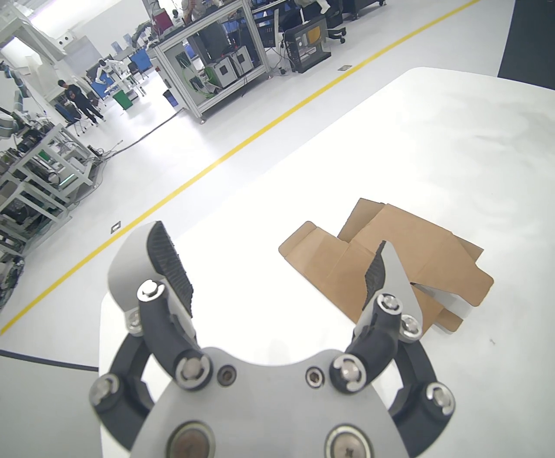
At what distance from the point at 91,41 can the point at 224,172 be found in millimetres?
7673

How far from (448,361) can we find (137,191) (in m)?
2.76

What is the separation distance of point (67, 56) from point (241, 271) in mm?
9211

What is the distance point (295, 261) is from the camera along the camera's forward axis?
0.32m

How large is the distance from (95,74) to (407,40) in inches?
317.47

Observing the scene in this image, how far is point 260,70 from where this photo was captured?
2.62 m

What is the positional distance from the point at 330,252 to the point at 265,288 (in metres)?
0.12

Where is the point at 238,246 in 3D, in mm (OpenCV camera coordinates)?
(-60, 30, 396)

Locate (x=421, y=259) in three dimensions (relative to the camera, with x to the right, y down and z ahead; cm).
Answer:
(16.3, 3.0, 21.8)

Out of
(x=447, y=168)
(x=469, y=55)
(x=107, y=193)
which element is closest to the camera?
(x=447, y=168)

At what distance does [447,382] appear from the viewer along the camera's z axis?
18.9 cm

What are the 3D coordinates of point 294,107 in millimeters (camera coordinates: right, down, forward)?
(242, -1235, 2033)

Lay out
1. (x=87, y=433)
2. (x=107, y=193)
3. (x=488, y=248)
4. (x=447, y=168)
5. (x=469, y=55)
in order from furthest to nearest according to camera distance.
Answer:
(x=107, y=193) > (x=469, y=55) > (x=87, y=433) > (x=447, y=168) > (x=488, y=248)

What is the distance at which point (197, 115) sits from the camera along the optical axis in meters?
2.58

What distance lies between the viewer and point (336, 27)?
10.319 ft

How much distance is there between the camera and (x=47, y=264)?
2.23 meters

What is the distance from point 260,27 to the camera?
99.20 inches

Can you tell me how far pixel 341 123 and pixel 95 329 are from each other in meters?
1.96

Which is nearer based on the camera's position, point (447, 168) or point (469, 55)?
point (447, 168)

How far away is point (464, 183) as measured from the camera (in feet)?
0.98

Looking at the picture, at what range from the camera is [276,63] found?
2.75m

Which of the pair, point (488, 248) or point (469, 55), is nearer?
point (488, 248)

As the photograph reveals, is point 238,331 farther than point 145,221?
No
